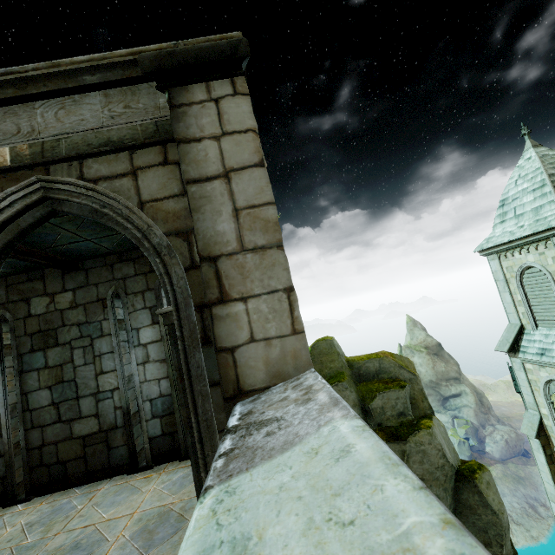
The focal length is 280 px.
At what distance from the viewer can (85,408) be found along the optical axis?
538 centimetres

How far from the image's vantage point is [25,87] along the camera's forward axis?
2.85m

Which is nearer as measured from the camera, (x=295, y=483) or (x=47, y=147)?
(x=295, y=483)

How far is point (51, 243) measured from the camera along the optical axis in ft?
15.2

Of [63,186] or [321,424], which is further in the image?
[63,186]

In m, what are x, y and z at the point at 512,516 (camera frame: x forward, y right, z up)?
(44.53, 37.78, -38.34)

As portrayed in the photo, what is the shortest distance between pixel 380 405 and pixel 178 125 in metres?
4.84

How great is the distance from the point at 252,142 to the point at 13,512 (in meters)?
7.16

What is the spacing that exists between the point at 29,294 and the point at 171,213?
16.8 ft

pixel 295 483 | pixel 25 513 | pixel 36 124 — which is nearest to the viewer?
pixel 295 483

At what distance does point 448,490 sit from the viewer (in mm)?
4164

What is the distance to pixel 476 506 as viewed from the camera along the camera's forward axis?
4.09 meters

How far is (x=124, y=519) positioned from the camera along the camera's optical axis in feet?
12.5

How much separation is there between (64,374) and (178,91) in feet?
18.7

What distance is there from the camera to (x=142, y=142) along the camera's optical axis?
2680 mm

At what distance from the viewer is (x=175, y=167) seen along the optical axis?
107 inches

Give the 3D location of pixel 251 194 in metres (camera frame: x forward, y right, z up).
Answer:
(2.32, -0.21, 0.69)

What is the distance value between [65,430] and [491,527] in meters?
7.28

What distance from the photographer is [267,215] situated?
229 centimetres

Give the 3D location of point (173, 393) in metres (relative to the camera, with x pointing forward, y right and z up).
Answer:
(5.47, -2.06, -2.28)

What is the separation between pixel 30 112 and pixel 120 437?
17.7 ft

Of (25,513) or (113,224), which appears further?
(25,513)

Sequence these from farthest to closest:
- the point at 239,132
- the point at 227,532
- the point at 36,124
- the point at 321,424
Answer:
the point at 36,124 → the point at 239,132 → the point at 321,424 → the point at 227,532
